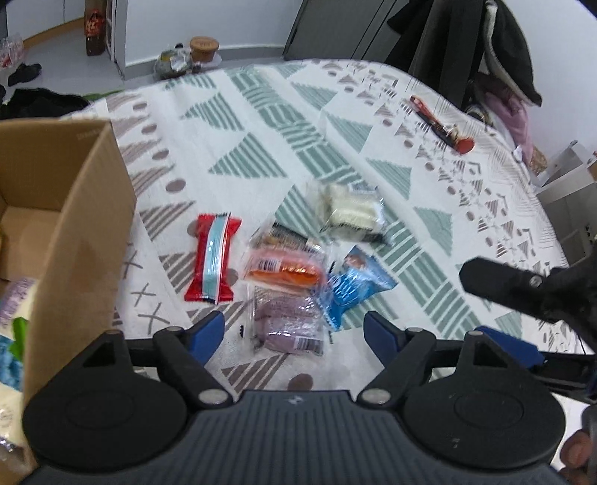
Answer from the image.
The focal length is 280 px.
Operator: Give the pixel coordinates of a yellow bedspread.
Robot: I can't tell, because I don't see any yellow bedspread.
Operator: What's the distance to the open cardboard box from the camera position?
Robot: 9.7 centimetres
